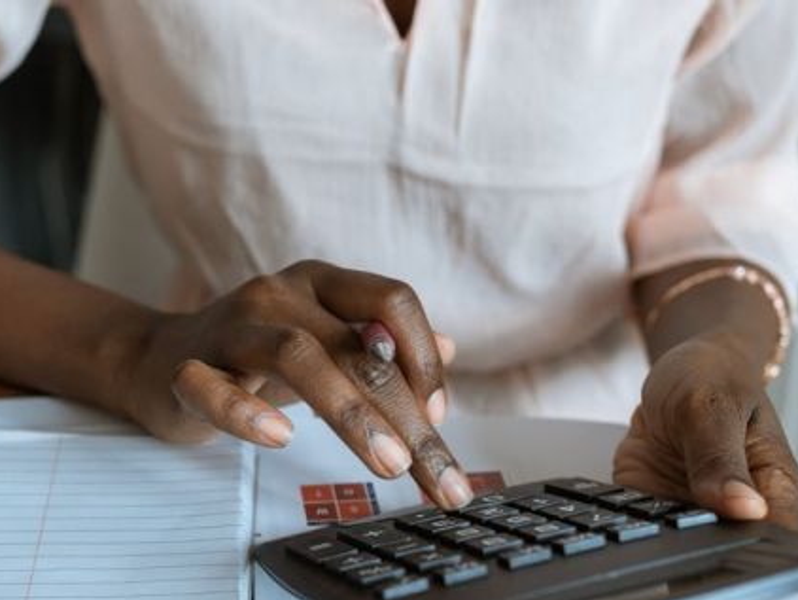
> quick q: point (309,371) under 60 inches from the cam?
yes
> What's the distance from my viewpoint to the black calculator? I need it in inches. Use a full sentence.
Seen from the camera, the black calculator lies at a depth of 27.0 inches.
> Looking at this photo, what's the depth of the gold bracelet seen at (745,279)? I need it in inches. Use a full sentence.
The camera sees the gold bracelet seen at (745,279) at a depth of 38.1 inches.
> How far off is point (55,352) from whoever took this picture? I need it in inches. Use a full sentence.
From the lens, point (55,352) is about 34.4 inches away.
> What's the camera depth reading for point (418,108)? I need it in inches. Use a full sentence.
Point (418,108) is at a depth of 37.3 inches.
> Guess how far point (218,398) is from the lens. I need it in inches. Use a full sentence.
Along the camera's viewing axis, point (218,398) is 30.6 inches out.
